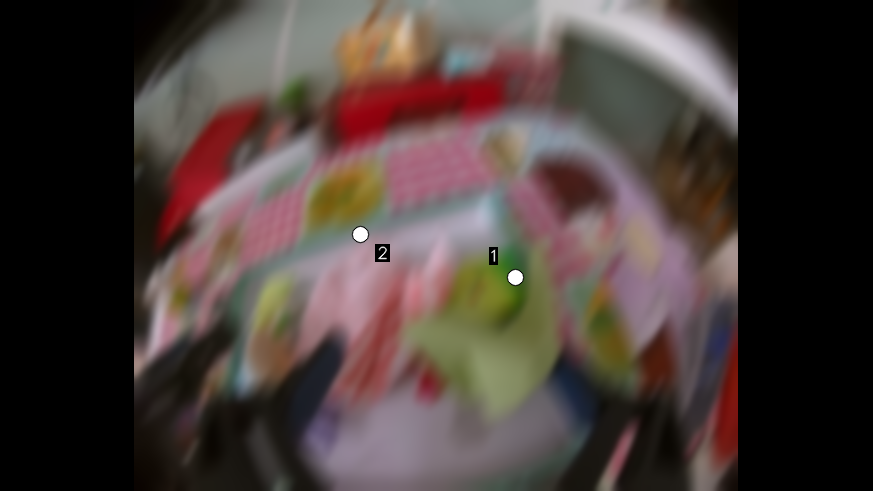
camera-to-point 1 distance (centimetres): 16.7
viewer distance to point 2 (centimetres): 21.2
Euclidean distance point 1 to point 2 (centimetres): 14.5
